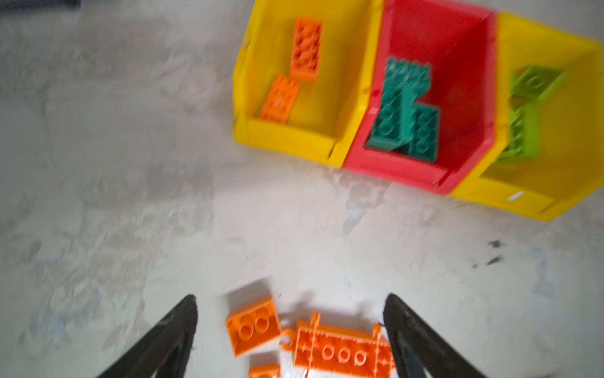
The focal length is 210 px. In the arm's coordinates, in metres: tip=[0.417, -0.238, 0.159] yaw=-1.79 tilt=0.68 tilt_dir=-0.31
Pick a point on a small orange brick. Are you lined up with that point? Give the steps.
Small orange brick: pixel (253, 325)
Spot straight below the gripper: (278, 260)
Gap right in the picture ~ -0.023 m
Gap up in the picture ~ -0.053 m
Picture right, in the arm's axes = (cos(yaw), sin(yaw)) = (cos(-1.79), sin(-1.79)) = (-0.217, -0.976)
Picture up, in the arm's axes = (-sin(yaw), cos(yaw)) = (0.976, -0.217)
Move = gap right * picture right + gap up * picture up = -0.023 * (-0.217, -0.976) + (-0.053) * (0.976, -0.217) = (-0.047, 0.034) m
Target = tip + move = (0.417, -0.238) + (-0.047, 0.034) = (0.370, -0.204) m
Distance to move = sqrt((-0.047)**2 + 0.034**2) = 0.058 m
Lined up (within 0.02 m)? 0.058 >= 0.02, so no
